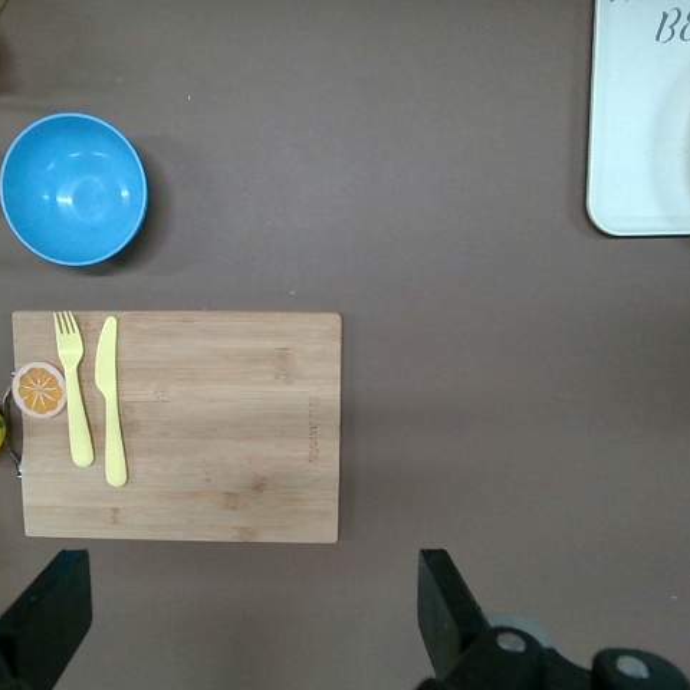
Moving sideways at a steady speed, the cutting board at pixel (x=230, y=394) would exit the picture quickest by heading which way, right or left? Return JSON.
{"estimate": "left"}
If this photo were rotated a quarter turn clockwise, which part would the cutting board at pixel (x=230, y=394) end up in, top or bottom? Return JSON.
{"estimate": "top"}
